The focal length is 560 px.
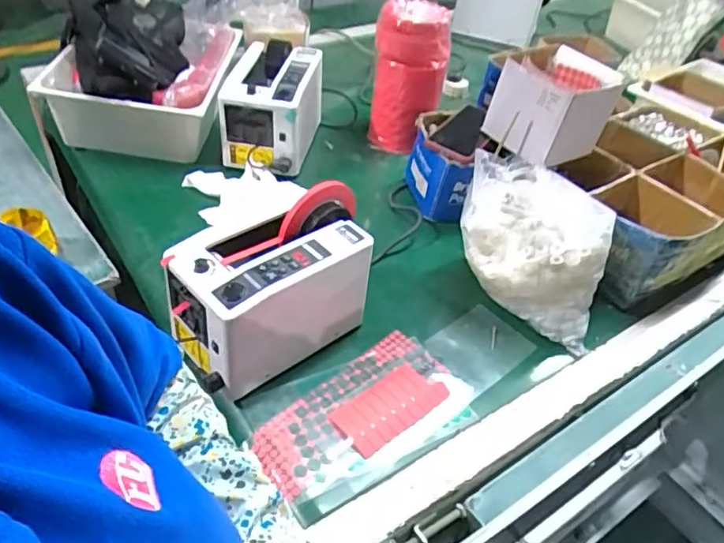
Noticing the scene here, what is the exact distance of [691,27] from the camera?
3.732ft

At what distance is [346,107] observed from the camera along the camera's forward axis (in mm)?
1206

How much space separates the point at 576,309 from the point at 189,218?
60.2cm

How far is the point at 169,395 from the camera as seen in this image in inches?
14.57

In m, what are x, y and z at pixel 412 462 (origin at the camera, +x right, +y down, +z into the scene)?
(0.054, 0.208, 0.617)

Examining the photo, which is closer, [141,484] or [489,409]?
[141,484]

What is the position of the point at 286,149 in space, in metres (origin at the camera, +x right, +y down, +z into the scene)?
(-0.132, -0.214, 0.981)

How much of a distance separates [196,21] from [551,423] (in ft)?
3.519

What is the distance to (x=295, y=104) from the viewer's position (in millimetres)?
946

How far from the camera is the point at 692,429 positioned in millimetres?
548

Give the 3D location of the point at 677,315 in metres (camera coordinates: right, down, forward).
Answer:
(0.436, 0.061, 0.806)

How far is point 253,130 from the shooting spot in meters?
0.959

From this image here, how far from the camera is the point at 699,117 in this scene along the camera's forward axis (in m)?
1.005

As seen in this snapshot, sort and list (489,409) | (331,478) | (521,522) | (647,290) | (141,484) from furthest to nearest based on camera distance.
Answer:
(647,290)
(489,409)
(331,478)
(521,522)
(141,484)

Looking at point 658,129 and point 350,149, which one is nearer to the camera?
point 658,129

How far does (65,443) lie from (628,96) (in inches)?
43.83

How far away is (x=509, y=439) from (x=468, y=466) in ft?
0.207

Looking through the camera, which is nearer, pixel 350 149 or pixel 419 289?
pixel 419 289

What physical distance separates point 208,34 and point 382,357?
2.847 ft

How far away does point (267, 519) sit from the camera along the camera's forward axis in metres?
0.339

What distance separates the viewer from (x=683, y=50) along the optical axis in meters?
1.162

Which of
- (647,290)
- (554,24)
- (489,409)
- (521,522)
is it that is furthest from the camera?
(554,24)

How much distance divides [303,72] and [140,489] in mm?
841
